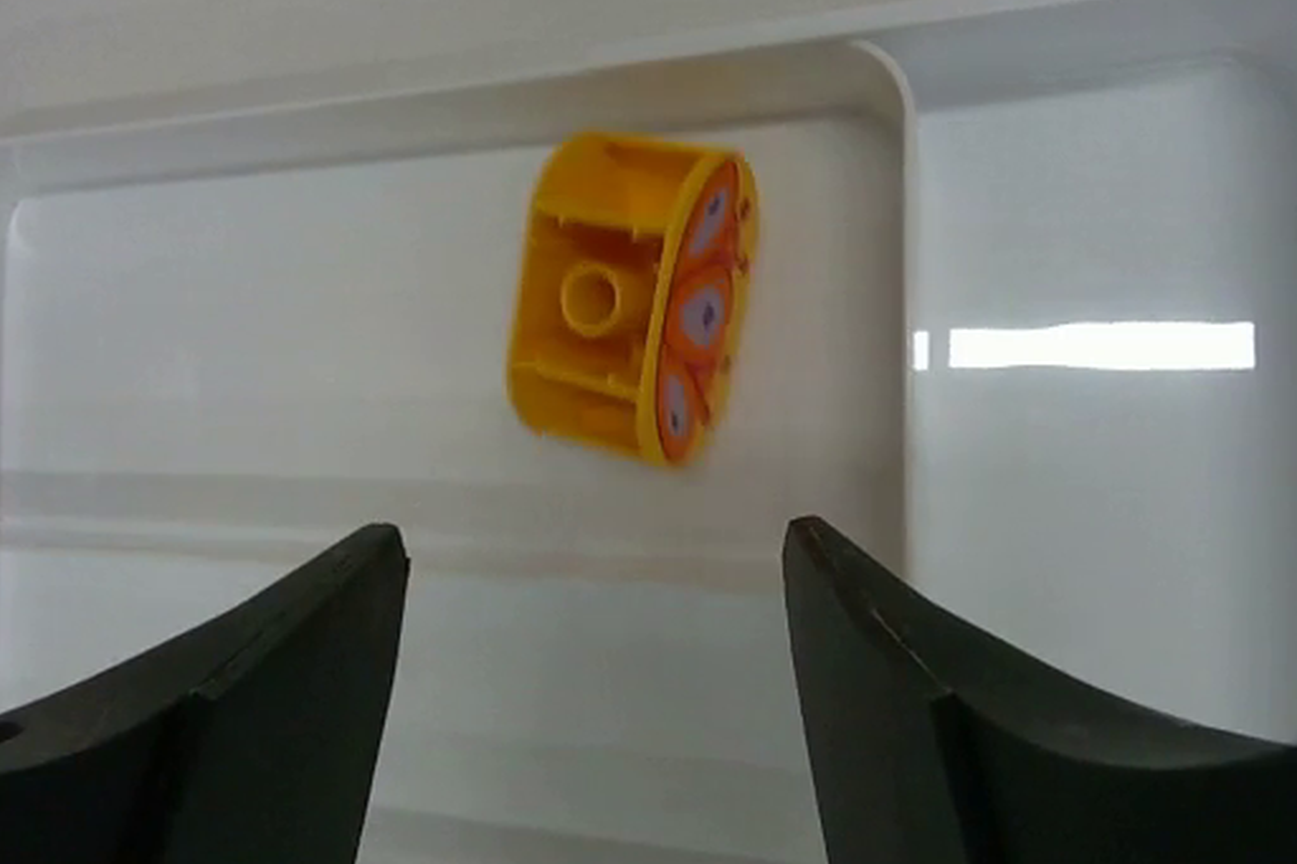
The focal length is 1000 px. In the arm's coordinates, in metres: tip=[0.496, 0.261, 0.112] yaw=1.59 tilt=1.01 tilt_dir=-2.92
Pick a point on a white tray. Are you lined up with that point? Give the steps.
White tray: pixel (198, 348)
Where the gripper would land if lowered straight down: (713, 534)
Gap right in the picture ≈ -0.140 m
Gap up in the picture ≈ 0.051 m
Picture right, in the arm's axes = (cos(yaw), sin(yaw)) = (cos(1.59), sin(1.59)) = (-0.019, 1.000)
Picture up, in the arm's axes = (-sin(yaw), cos(yaw)) = (-1.000, -0.019)
Move = gap right · picture right + gap up · picture up = -0.140 · (-0.019, 1.000) + 0.051 · (-1.000, -0.019) = (-0.048, -0.141) m
Goal = tip + move = (0.496, 0.261) + (-0.048, -0.141) = (0.448, 0.120) m
Length of the move = √((-0.048)² + (-0.141)²) = 0.149 m
Lined up (within 0.02 m)? 0.149 ≥ 0.02, so no
